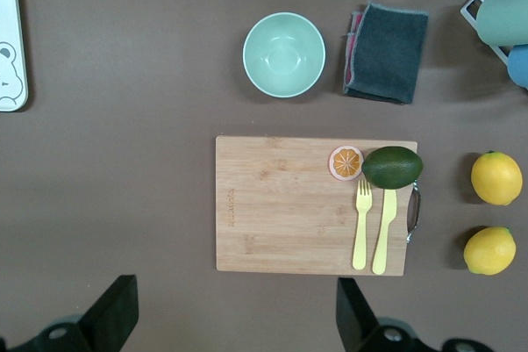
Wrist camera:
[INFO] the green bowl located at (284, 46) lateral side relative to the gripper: right
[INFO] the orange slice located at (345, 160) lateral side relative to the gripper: right
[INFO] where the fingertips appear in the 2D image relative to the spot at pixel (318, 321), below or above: above
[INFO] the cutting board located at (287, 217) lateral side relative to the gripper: right
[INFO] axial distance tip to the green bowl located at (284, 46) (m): 0.391
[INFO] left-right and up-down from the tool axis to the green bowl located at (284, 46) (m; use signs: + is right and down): [0.049, -0.196]
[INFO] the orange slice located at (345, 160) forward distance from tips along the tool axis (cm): 39.3
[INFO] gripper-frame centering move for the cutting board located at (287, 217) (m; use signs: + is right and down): [0.056, 0.082]
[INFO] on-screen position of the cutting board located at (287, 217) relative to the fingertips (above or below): above
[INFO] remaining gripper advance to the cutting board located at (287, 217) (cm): 40.7
